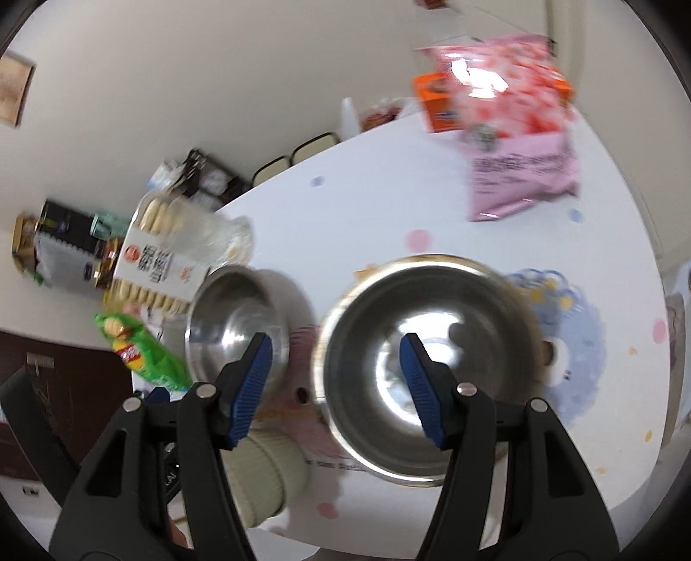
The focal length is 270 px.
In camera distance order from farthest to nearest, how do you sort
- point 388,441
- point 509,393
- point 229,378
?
point 388,441 → point 509,393 → point 229,378

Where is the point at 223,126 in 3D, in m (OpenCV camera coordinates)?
(-0.411, -0.539, 0.820)

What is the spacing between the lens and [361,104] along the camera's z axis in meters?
0.839

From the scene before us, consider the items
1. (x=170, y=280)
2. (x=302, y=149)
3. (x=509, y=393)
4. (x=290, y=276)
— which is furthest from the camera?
(x=302, y=149)

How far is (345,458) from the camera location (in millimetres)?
229

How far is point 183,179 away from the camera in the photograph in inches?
31.89

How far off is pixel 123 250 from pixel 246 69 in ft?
2.256

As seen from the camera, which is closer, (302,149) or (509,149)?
(509,149)

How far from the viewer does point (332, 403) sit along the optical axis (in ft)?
0.662

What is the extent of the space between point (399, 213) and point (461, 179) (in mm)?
77

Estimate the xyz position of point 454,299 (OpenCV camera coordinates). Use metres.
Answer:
(0.100, 0.024, 0.204)

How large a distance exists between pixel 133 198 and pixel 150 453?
142.0 centimetres

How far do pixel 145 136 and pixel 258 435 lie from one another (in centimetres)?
107.2

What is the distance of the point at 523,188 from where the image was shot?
172 mm

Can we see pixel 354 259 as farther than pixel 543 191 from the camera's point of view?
Yes

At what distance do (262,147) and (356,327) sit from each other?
3.245ft

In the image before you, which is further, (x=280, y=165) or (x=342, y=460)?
(x=280, y=165)

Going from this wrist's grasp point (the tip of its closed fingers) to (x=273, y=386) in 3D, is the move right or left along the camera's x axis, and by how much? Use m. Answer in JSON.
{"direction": "left", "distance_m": 0.062}

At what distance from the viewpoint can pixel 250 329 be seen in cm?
32.6

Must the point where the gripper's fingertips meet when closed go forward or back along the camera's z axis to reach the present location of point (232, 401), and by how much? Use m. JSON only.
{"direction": "back", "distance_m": 0.058}

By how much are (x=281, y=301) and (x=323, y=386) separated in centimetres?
13.4

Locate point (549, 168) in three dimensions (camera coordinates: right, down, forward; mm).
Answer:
(174, -83, 150)

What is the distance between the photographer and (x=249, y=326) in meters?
0.327

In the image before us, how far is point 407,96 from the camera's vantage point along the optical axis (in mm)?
810

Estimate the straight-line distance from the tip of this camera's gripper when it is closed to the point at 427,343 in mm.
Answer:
127

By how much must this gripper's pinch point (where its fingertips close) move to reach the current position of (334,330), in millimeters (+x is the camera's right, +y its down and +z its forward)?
(-1, 12, 83)

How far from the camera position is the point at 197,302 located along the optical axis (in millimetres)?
317
